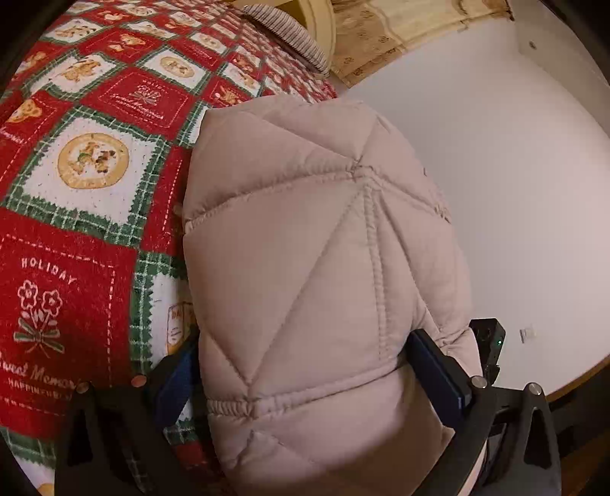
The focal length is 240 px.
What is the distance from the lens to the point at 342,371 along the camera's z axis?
79 millimetres

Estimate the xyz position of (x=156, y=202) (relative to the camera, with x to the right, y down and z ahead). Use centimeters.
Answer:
(-8.3, -3.1, 10.6)

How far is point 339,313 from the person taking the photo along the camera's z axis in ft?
0.267

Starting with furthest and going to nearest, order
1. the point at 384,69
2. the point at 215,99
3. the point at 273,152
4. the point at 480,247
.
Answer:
the point at 384,69 > the point at 480,247 > the point at 215,99 > the point at 273,152

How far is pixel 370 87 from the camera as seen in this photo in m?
1.384

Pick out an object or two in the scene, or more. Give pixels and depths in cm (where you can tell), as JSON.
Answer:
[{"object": "pale pink quilted puffer jacket", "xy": [305, 259], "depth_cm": 8.2}, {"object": "striped pillow", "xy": [290, 34]}]

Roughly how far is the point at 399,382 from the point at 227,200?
0.112 meters

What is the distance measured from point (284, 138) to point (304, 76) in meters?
0.941

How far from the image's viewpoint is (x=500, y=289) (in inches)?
35.07

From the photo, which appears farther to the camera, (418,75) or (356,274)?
(418,75)

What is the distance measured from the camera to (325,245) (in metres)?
0.084

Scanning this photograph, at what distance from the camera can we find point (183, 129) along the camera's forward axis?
0.140 metres

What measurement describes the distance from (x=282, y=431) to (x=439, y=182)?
153.5cm

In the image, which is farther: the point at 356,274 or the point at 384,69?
the point at 384,69

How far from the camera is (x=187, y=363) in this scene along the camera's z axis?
0.080 metres

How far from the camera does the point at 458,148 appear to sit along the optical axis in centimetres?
115.6

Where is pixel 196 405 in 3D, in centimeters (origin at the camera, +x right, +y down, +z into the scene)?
(-5.2, 6.9, 8.5)

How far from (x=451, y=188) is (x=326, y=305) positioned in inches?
57.90
